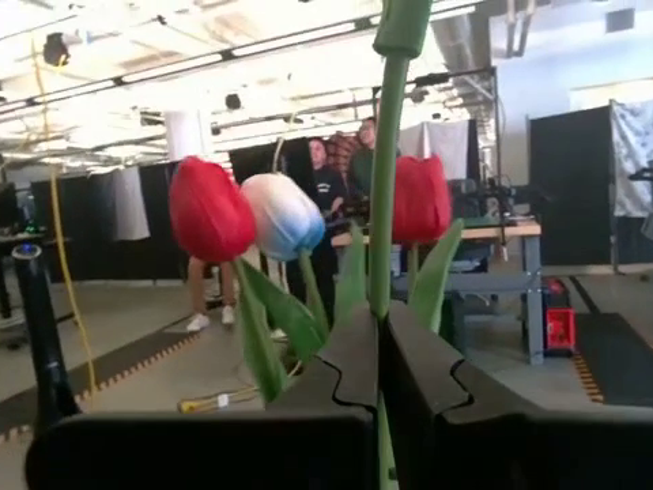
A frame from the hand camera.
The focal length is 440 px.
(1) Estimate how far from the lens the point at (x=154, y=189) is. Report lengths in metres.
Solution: Roughly 5.489 metres
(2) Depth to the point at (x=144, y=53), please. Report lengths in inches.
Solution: Roughly 173.9 inches
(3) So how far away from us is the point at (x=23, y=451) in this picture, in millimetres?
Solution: Roughly 2229 millimetres
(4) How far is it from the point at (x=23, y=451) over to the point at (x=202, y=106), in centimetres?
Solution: Roughly 375.1 centimetres
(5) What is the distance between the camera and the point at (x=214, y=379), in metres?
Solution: Roughly 2.912 metres
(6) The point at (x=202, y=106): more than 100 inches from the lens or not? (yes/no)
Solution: Yes
